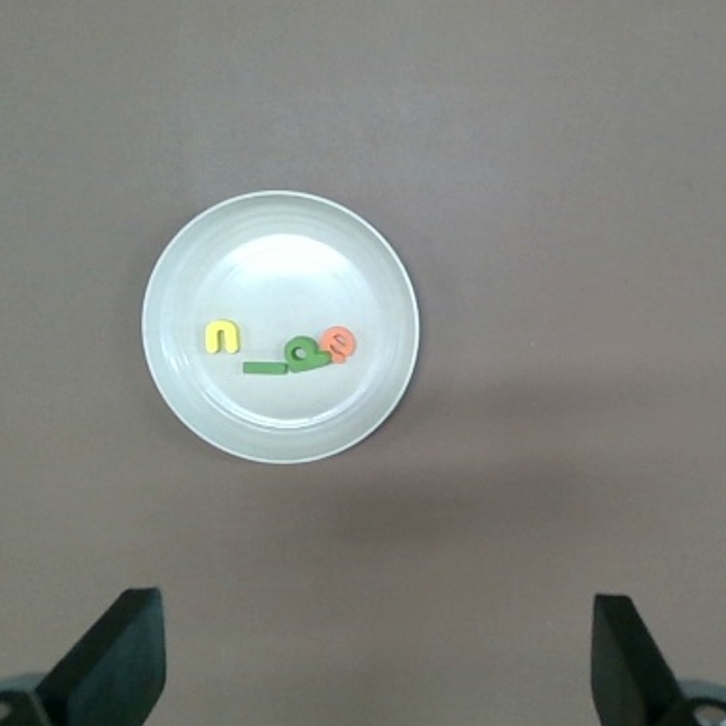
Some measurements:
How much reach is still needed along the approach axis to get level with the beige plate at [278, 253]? 15.4in
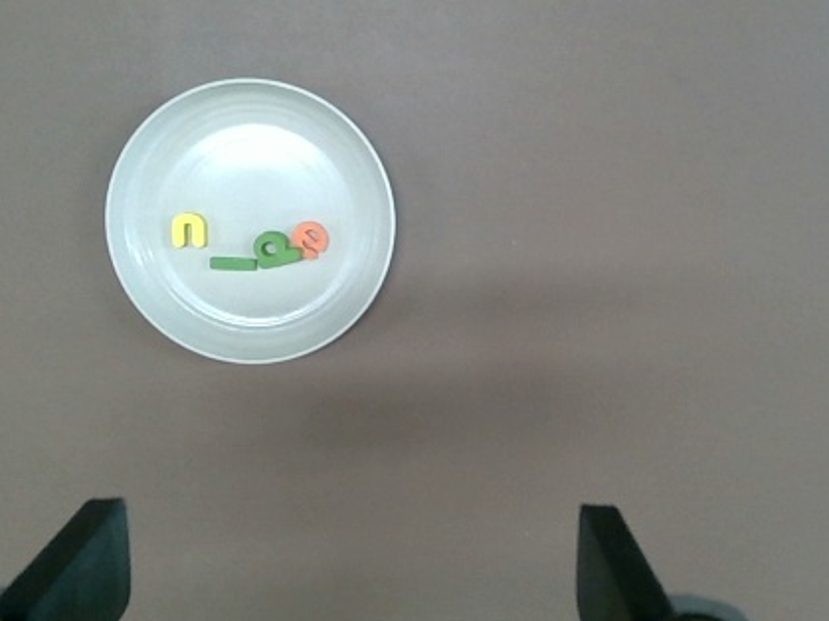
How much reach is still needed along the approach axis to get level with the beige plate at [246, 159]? 15.5in
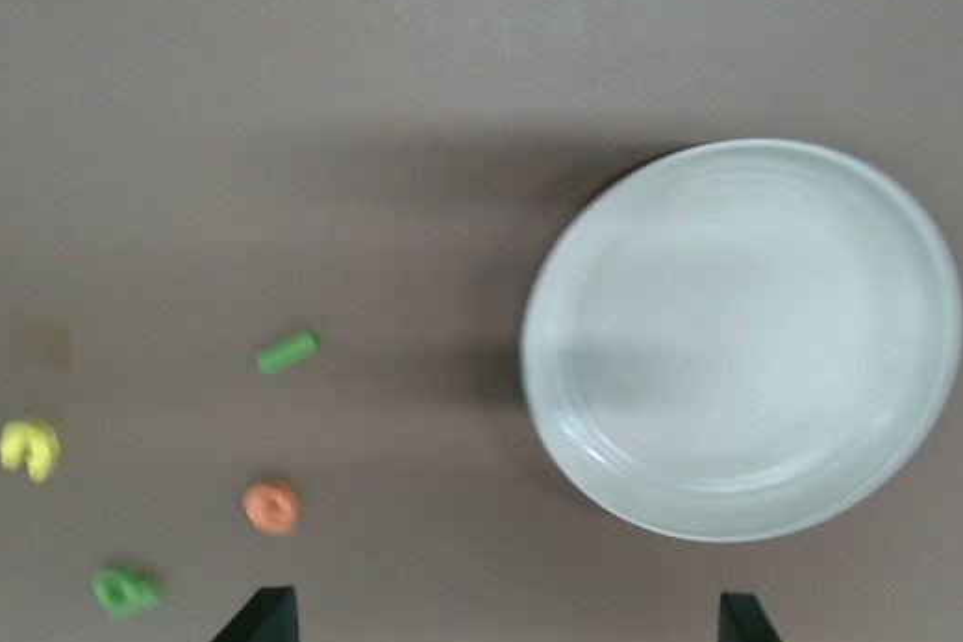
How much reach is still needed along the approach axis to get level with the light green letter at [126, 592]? 9.0in
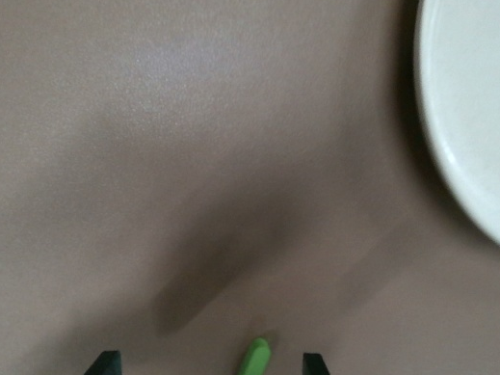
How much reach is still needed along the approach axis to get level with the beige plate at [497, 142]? 0.6in
